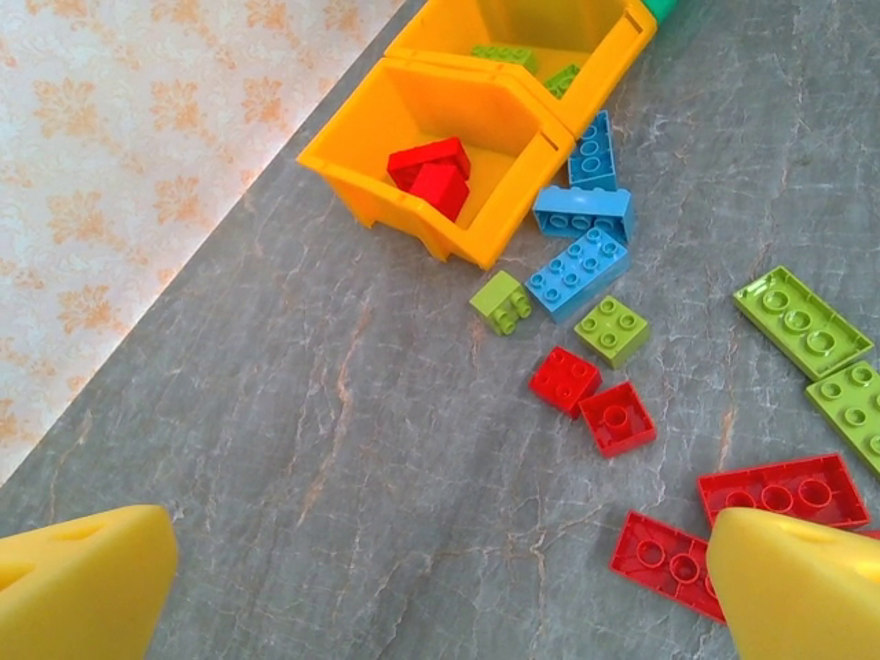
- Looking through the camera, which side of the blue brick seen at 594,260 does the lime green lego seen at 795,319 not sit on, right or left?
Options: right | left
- left
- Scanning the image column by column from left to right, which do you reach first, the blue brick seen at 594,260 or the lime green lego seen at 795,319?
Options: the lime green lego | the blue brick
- the blue brick
